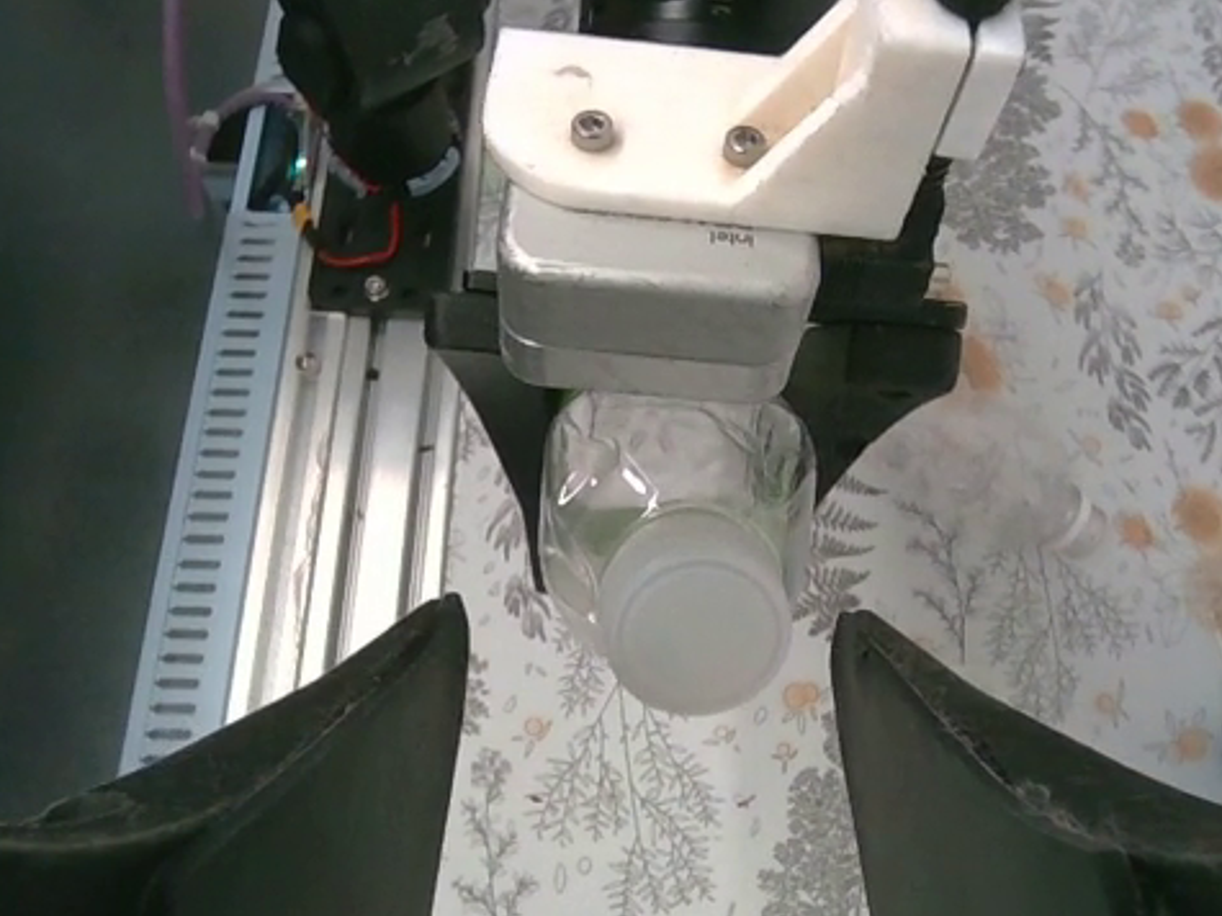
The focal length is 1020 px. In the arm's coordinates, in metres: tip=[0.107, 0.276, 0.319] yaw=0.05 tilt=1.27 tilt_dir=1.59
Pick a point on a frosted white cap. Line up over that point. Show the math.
Frosted white cap: at (693, 600)
Spot straight below the gripper: (640, 662)
Gap right in the image ≈ 0.008 m
Gap up in the image ≈ 0.009 m
Image right, in the arm's axes = (cos(yaw), sin(yaw)) = (cos(0.05), sin(0.05)) = (0.999, 0.050)
Image up, in the arm's axes = (-sin(yaw), cos(yaw)) = (-0.050, 0.999)
Move = gap right * image right + gap up * image up = 0.008 * (0.999, 0.050) + 0.009 * (-0.050, 0.999) = (0.008, 0.009) m
Goal = tip + move = (0.107, 0.276) + (0.008, 0.009) = (0.115, 0.285) m
Length of the move = sqrt(0.008^2 + 0.009^2) = 0.012 m
Lined up already (within 0.02 m)? 0.012 < 0.02, so yes
